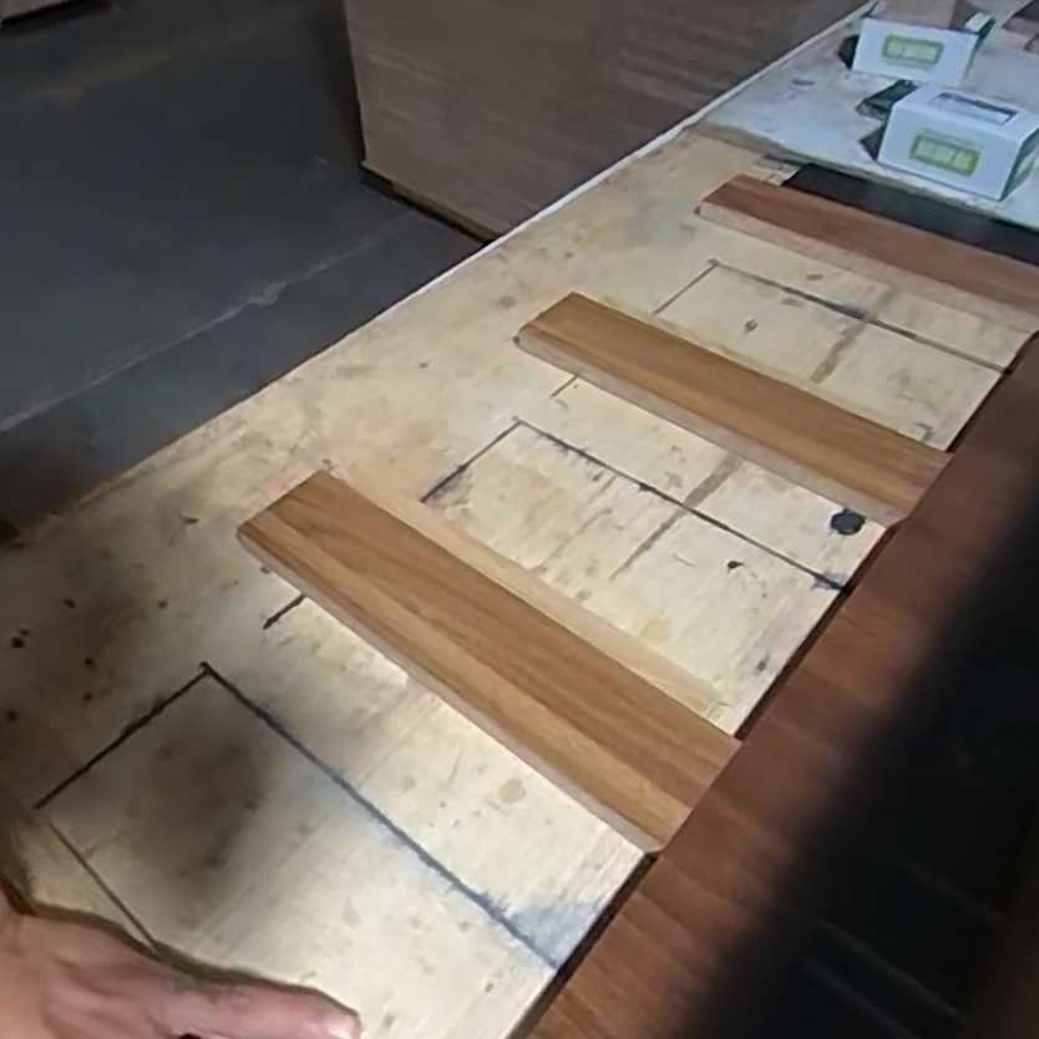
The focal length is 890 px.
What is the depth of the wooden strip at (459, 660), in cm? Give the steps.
Edge pixels: (280, 495), (697, 803)
Real size ≈ 25.0 cm
Apparent size = sqrt((697 - 280)^2 + (803 - 495)^2) = 518 px
Depth = focal length * real size / apparent size = 890 * 25.0 / 518 = 43.0 cm
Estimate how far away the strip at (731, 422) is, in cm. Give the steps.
Edge pixels: (532, 321), (923, 494)
Real size ≈ 26.3 cm
Apparent size = sqrt((923 - 532)^2 + (494 - 321)^2) = 428 px
Depth = focal length * real size / apparent size = 890 * 26.3 / 428 = 54.7 cm
